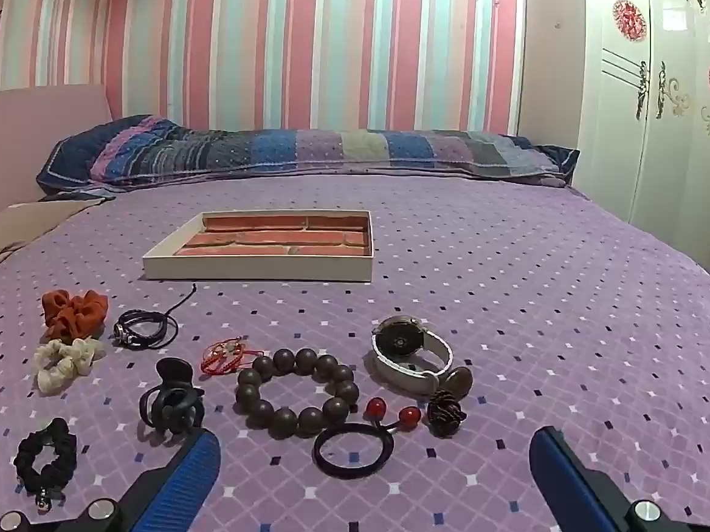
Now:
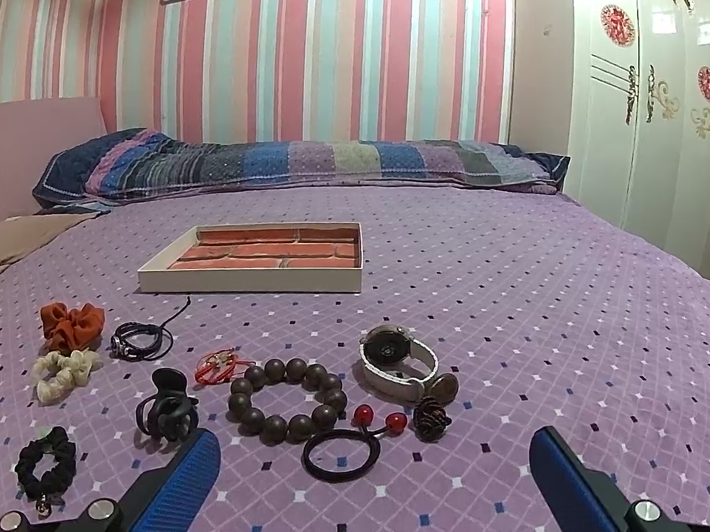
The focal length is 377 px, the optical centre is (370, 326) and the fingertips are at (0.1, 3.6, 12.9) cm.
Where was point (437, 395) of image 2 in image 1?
[452, 389]
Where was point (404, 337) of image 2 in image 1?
[417, 328]
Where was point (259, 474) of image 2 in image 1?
[268, 469]
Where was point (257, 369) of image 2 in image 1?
[265, 359]
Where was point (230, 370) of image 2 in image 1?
[237, 359]
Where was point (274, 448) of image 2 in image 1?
[283, 442]
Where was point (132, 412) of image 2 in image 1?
[135, 402]
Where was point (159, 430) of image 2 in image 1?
[164, 423]
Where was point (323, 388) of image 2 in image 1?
[335, 380]
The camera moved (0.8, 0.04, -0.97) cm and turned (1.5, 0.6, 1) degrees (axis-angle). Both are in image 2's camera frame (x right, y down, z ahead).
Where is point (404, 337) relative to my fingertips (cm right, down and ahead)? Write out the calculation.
Match in image 1: (417, 328)
Lens distortion: small
With the camera's turn undone = (417, 328) rotated by (-1.5, -0.6, -1) degrees = (413, 337)
Parallax in x = 413 - 404 = 9 px, too small to triangulate
Depth by eye: about 34.3 cm
Right of the camera = (x - centre x) * depth / focal length = (404 - 370) * 34.3 / 377 = 3.1 cm
Down from the camera = (y - centre y) * depth / focal length = (337 - 326) * 34.3 / 377 = 1.0 cm
From the fingertips = (right, down, depth) - fingertips = (3.1, 1.0, 34.3) - (0.1, 3.6, 12.9) = (3.0, -2.6, 21.4) cm
Would the fingertips close on that exact spot? no
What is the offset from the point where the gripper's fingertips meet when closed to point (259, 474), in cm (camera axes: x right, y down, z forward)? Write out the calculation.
Match in image 1: (268, 469)
Lens distortion: too large to triangulate
Depth by eye: about 23.9 cm
Right of the camera: about -7.7 cm
Down from the camera: about 10.3 cm
From the fingertips = (right, down, depth) - fingertips = (-7.7, 10.3, 23.9) - (0.1, 3.6, 12.9) = (-7.8, 6.7, 11.0) cm
Would the fingertips close on that exact spot? no
